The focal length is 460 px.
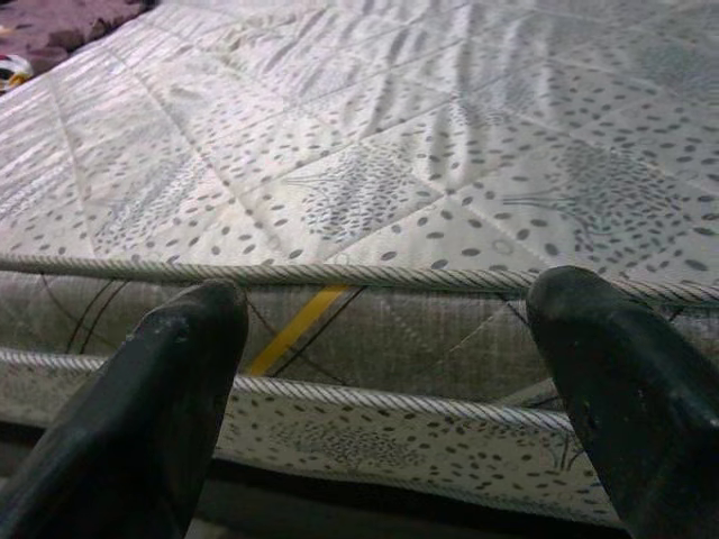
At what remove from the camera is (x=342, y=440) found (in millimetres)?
311

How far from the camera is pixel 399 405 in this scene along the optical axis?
257mm

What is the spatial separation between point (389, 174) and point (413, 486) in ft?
0.76

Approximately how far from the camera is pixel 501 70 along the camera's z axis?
403 millimetres

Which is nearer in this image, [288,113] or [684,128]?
[684,128]

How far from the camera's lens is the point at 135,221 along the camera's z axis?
12.80 inches

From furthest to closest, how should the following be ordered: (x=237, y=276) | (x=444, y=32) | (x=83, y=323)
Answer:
1. (x=444, y=32)
2. (x=83, y=323)
3. (x=237, y=276)

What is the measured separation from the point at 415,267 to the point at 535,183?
9.8cm

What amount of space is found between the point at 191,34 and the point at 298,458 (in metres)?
0.65

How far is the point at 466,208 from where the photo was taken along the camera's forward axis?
0.880ft

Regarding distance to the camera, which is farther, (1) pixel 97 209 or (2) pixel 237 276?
(1) pixel 97 209

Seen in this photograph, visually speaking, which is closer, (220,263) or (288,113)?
(220,263)

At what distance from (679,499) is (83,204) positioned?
1.324ft

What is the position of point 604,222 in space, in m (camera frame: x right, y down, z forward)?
(0.129, -0.025, 0.241)

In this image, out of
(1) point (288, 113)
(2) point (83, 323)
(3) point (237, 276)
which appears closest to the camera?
(3) point (237, 276)

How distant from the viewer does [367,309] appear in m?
0.24

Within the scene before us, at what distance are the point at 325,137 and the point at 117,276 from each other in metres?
0.18

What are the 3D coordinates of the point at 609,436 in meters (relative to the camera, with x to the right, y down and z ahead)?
(0.039, 0.026, 0.072)

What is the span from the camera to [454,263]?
0.24 meters

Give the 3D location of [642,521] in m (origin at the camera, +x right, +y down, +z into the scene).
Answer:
(0.040, 0.036, 0.065)

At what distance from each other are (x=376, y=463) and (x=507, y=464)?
92 mm

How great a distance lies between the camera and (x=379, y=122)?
366 mm

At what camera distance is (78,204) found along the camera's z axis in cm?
36.0
